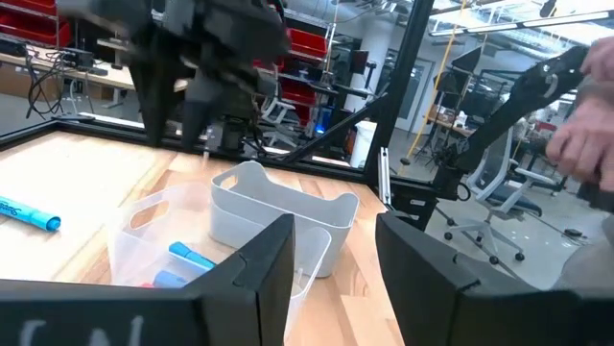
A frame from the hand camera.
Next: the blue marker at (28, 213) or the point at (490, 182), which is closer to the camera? The blue marker at (28, 213) and the point at (490, 182) differ in depth, and the closer of them is the blue marker at (28, 213).
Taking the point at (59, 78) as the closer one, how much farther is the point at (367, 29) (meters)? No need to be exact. The difference in camera distance, the point at (367, 29) minus the point at (59, 78), is 2.6 m.
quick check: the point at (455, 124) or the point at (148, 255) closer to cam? Of the two, the point at (455, 124) and the point at (148, 255), the one nearest the camera is the point at (148, 255).
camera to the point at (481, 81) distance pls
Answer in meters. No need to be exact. The point at (481, 81) sits 4.4 m from the camera.
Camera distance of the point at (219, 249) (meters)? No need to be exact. The distance between the camera and the point at (219, 249) comes out to 0.4 m.
